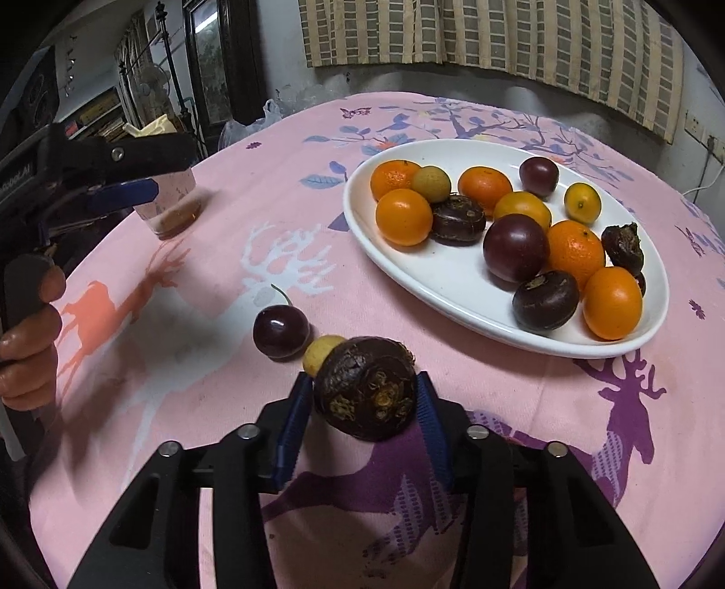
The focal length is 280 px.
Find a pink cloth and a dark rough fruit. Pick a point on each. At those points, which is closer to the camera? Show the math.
Pink cloth: pixel (162, 359), depth ≈ 14.8 cm
Dark rough fruit: pixel (366, 389), depth ≈ 10.2 cm
Comparison: 10.2 < 14.8
Closer: dark rough fruit
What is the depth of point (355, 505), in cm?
9.7
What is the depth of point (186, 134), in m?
0.086
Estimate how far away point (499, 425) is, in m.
0.109
